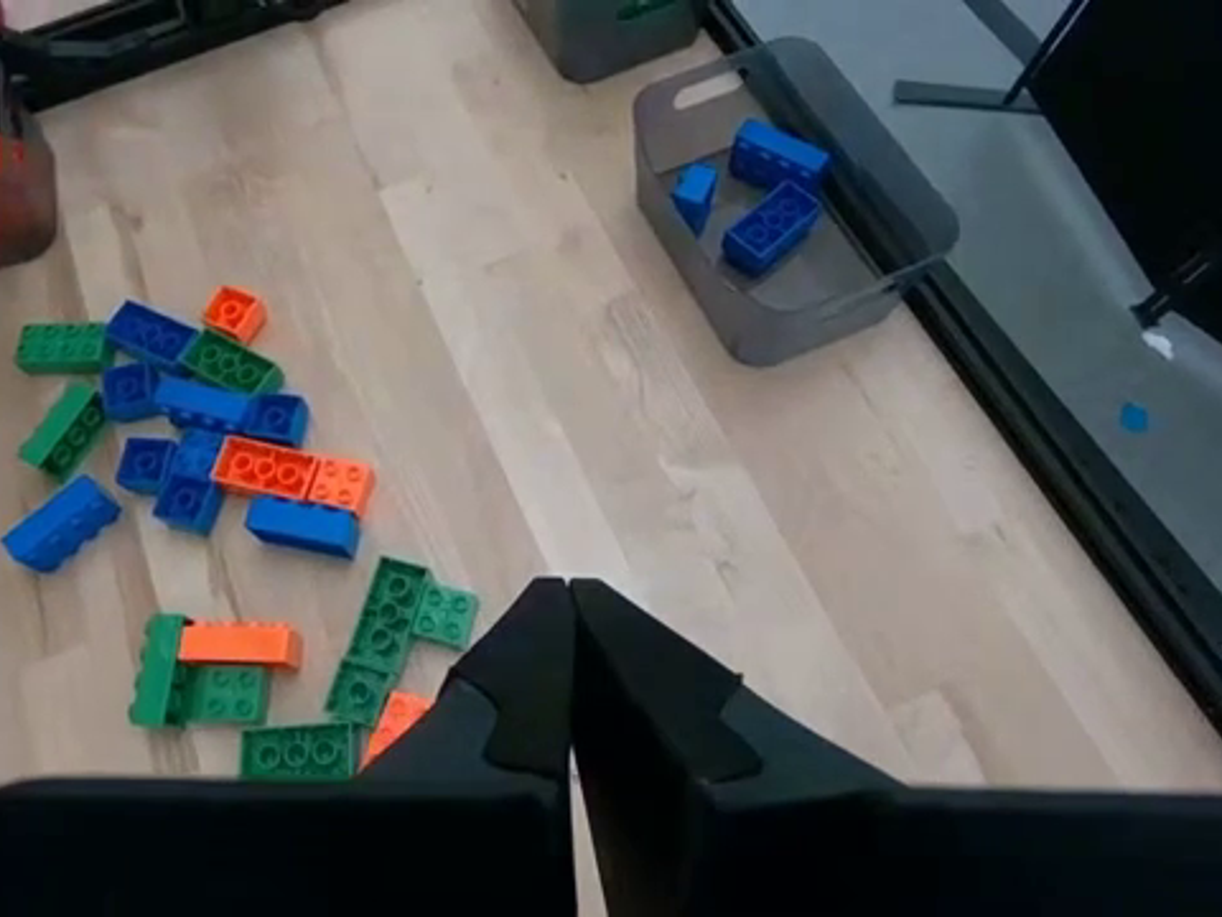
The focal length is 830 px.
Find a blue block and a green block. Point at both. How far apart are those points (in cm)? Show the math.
Blue block: pixel (80, 510), depth ≈ 51.6 cm
Green block: pixel (291, 752), depth ≈ 46.5 cm
Difference across the image ≈ 19.7 cm
Depth difference = 51.6 − 46.5 = 5.1 cm
Distance = √(difference across the image² + depth difference²) = √(19.7² + 5.1²) = 20.3 cm
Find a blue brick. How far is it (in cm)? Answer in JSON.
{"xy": [148, 334], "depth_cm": 57.0}
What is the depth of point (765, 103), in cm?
60.3
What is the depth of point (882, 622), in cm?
48.4
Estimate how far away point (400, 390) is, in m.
0.56
